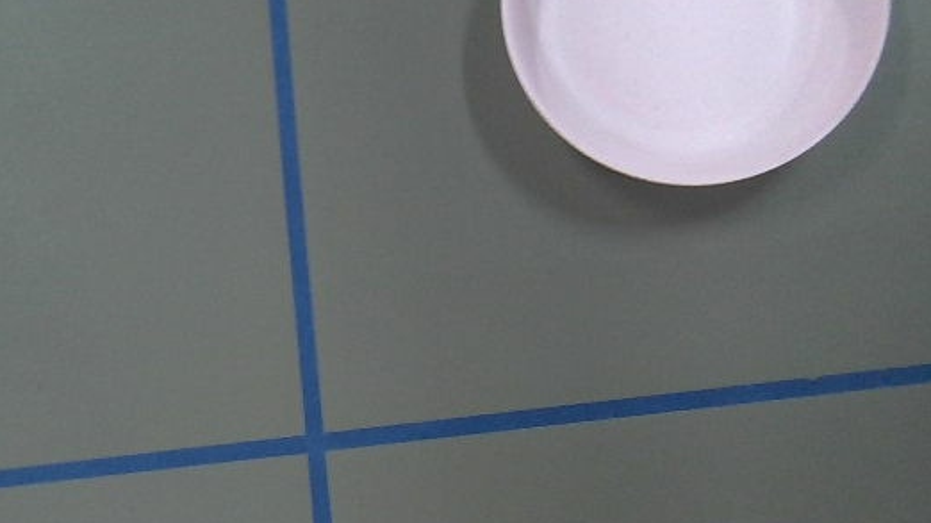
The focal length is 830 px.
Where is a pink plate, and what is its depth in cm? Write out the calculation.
Position in the image: (692, 58)
Edge pixels: (510, 58), (880, 58)
Apparent span = 880 - 510 = 370 px
Real span ≈ 19.1 cm
Depth = focal length × real span / apparent span = 830 × 19.1 / 370 = 42.8 cm
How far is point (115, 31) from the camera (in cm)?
47.2
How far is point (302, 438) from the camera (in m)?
0.454
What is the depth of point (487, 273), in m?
0.454
